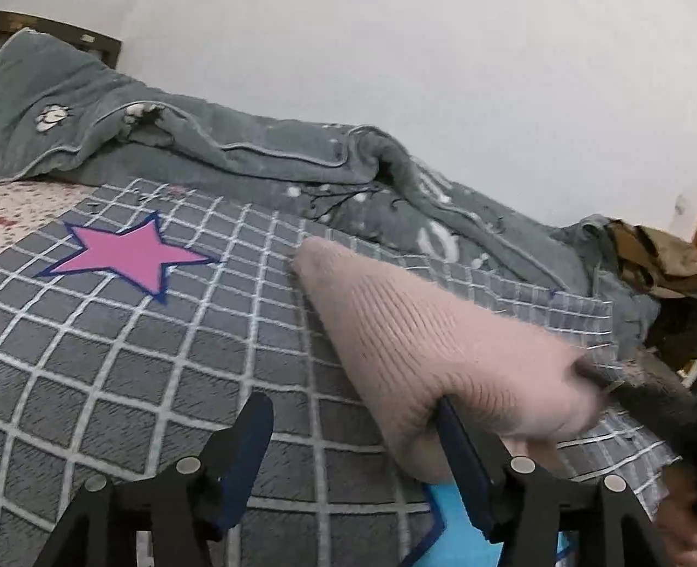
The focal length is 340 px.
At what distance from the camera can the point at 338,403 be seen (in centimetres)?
20.5

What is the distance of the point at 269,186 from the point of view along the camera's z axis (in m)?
0.514

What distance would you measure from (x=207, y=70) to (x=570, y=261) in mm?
1120

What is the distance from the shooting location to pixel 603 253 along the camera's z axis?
26.73 inches

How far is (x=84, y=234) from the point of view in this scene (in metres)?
0.266

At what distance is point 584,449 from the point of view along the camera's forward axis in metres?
0.234

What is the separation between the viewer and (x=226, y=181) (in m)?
0.486

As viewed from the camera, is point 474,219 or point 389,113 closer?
point 474,219

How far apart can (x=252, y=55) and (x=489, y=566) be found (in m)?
1.118

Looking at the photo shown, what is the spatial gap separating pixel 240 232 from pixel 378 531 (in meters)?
0.360

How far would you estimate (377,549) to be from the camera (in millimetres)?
127

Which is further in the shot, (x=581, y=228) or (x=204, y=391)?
(x=581, y=228)

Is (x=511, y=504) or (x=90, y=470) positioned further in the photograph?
(x=90, y=470)

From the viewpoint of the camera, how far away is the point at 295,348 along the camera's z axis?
24.4cm

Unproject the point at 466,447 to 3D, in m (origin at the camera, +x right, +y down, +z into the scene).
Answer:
(0.034, 0.046, 0.083)

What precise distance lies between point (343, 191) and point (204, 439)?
0.475 metres

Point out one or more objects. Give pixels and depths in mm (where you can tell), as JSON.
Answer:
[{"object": "small pink knitted garment", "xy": [430, 338]}, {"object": "grey-green quilt", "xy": [250, 152], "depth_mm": 499}, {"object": "grey checked bedspread", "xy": [87, 348], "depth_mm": 154}]

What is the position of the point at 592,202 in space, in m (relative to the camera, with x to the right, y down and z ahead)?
(0.881, -0.317, 0.964)
